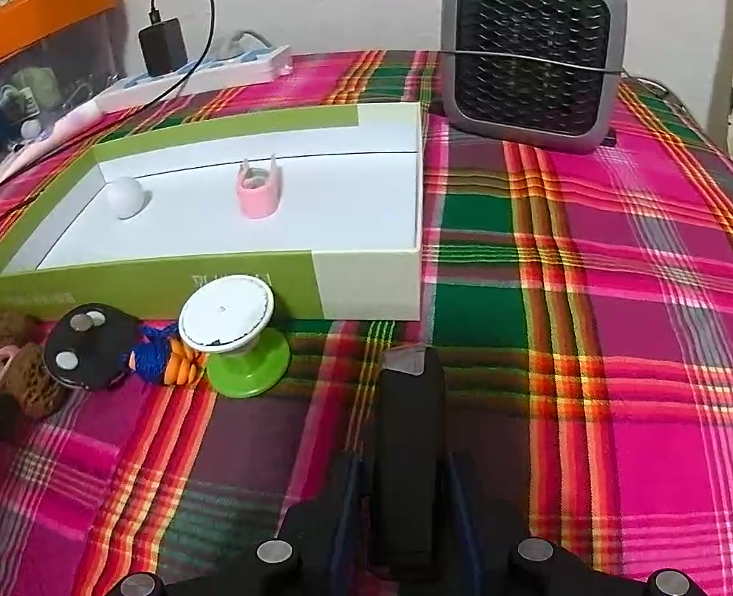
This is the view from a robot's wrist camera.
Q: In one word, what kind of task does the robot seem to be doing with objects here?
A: Grasping
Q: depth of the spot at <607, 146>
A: 29.0 cm
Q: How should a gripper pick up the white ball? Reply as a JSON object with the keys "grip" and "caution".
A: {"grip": "close gently on both sides around its middle", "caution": "it may roll away if nudged"}
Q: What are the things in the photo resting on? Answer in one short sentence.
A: They are resting on a brightly coloured plaid cloth.
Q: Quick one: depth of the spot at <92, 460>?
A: 14.2 cm
